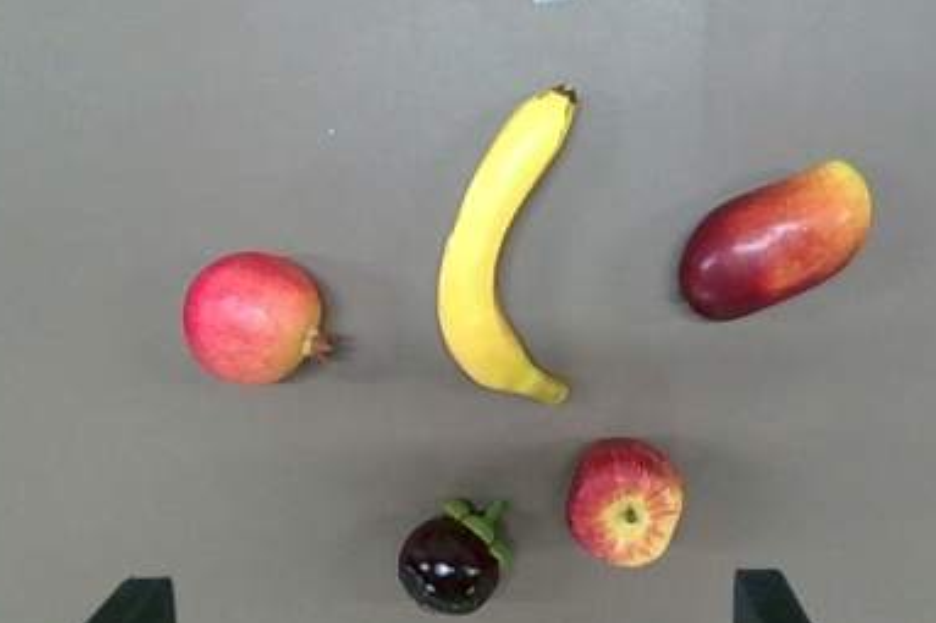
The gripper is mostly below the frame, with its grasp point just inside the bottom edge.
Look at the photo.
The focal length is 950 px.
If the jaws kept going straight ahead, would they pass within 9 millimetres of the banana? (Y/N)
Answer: N.
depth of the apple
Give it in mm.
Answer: About 535 millimetres.
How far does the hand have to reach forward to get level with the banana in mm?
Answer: About 398 millimetres.
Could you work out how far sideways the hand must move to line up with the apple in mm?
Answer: 71 millimetres right.
